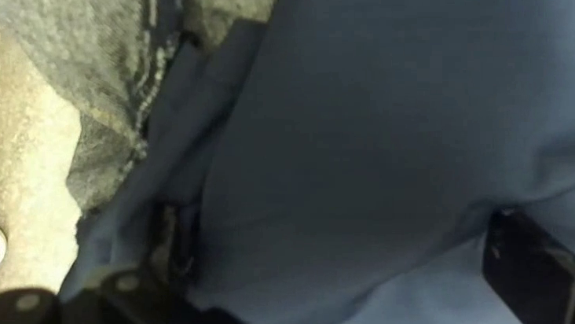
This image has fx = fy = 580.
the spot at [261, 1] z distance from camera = 0.124 m
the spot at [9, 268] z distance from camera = 1.014 m
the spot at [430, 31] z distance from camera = 0.136 m
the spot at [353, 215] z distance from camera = 0.145 m
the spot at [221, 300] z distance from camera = 0.145 m
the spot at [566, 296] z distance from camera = 0.132 m
